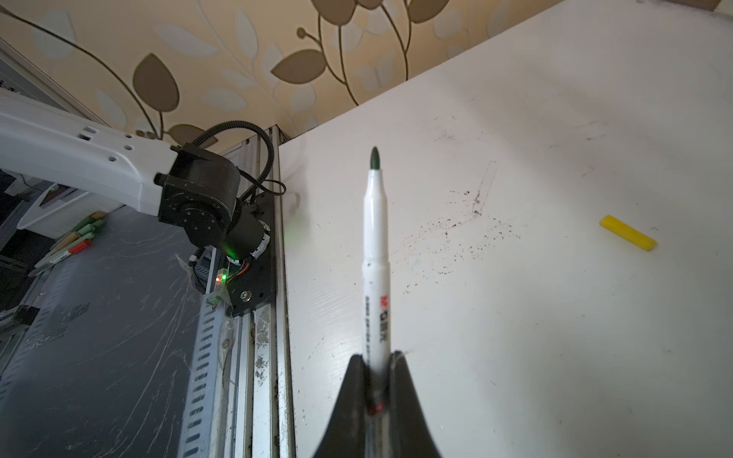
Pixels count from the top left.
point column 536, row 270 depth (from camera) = 10.2 in.
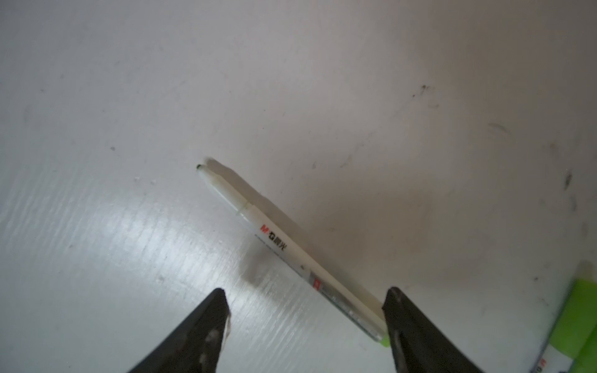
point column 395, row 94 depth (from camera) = 4.1 in.
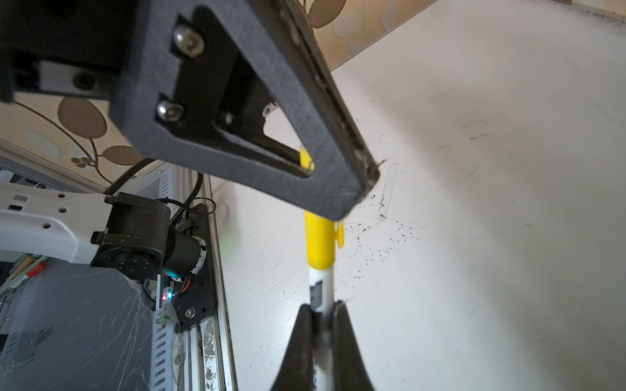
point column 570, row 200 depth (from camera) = 9.5 in.
